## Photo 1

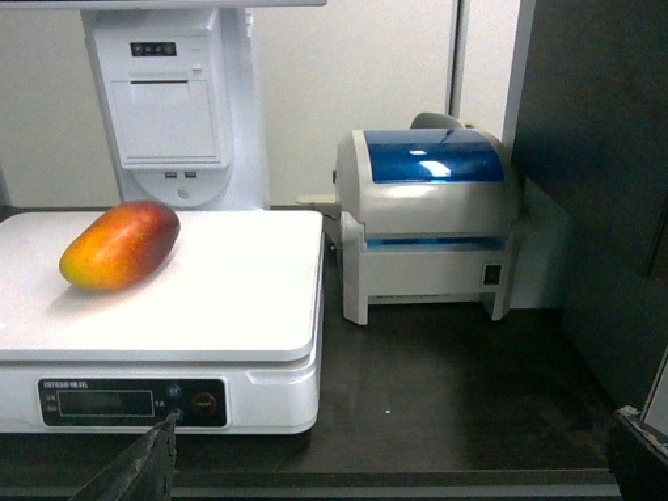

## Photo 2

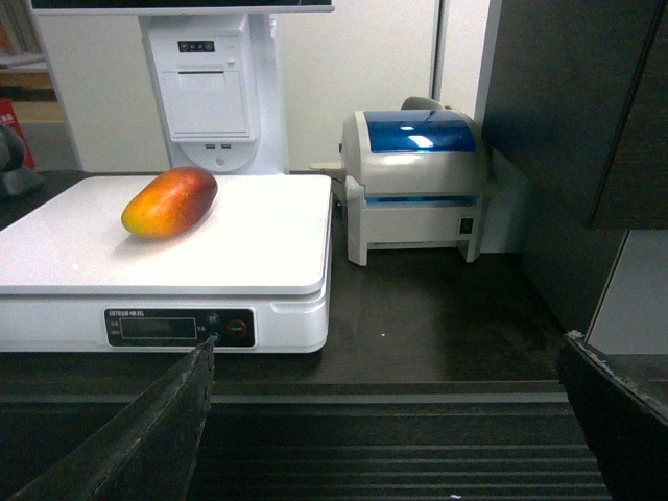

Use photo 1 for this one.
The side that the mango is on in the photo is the left.
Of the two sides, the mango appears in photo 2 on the left.
